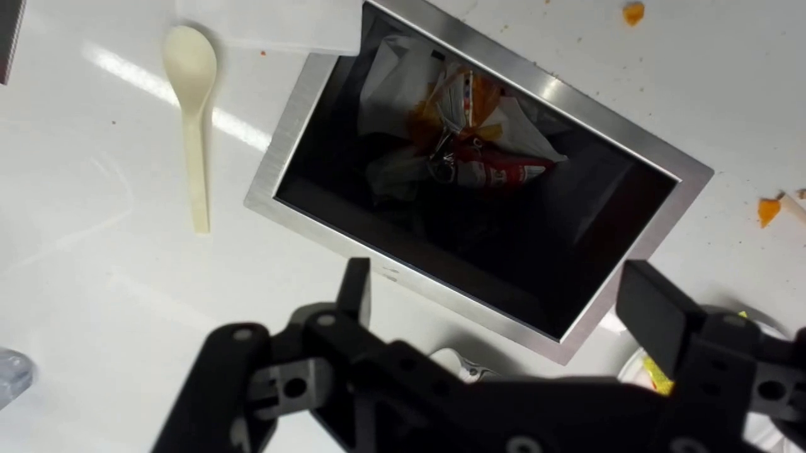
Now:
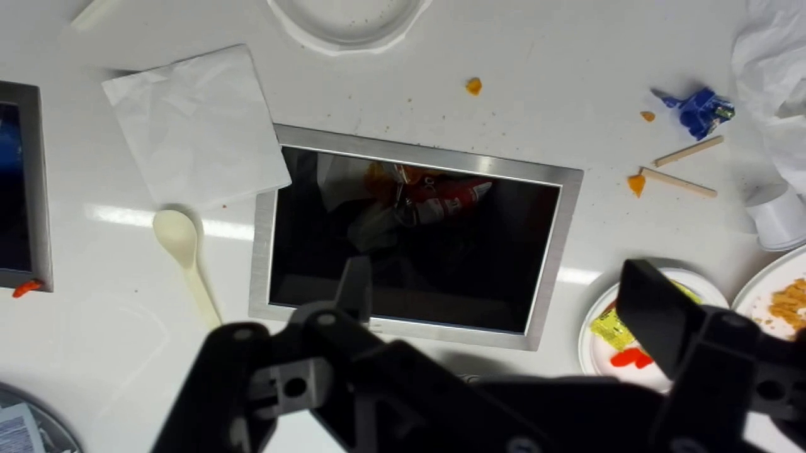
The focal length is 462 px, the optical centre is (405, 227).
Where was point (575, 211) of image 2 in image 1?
[682, 217]
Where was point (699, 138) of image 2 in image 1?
out of view
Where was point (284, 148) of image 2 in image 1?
[366, 6]
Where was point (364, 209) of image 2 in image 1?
[394, 149]
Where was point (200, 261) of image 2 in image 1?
[207, 117]
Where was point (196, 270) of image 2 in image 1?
[198, 125]
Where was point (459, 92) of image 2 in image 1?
[612, 15]
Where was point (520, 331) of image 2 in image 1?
[554, 336]
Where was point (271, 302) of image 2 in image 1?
[276, 197]
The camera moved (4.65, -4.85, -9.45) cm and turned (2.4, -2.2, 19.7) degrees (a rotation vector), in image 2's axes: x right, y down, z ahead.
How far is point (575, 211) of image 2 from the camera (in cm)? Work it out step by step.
Match in image 1: (682, 217)
Lens distortion: small
Corrected for the turn = (682, 217) rotated by (-2.4, 2.2, -19.7) degrees = (688, 138)
Disparity in x = 688 − 575 = 113 px
Pixels from centre = 688 − 405 = 283 px
Depth = (focal length × move right − pixels from centre × move ahead) ÷ disparity = (462 × 4.65 − 283 × (-9.45)) ÷ 113 = (2148.3 − (-2674.35)) ÷ 113 = 4822.65 ÷ 113 = 42.7 cm
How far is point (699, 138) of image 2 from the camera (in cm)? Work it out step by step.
Match in image 1: out of view, so can't triangulate
Depth by eye ≈ 40.5 cm
